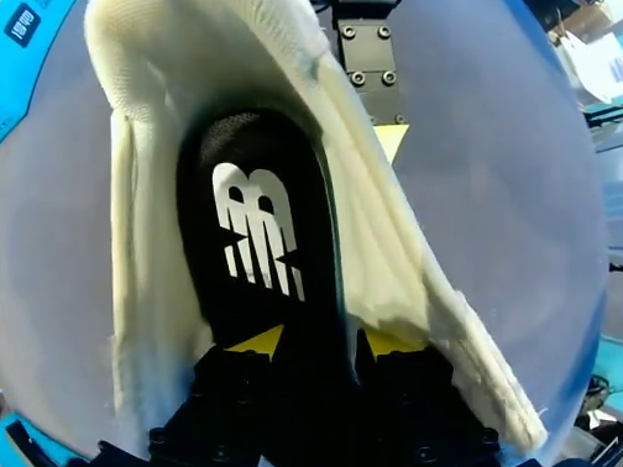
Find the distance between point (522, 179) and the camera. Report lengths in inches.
5.8 in.
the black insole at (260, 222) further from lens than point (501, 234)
Nope.
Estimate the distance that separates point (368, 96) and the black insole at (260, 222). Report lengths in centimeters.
6.2 cm.
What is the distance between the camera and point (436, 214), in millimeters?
144 mm.
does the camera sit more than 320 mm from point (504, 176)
Nope.
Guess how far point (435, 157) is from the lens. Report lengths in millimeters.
144 mm.
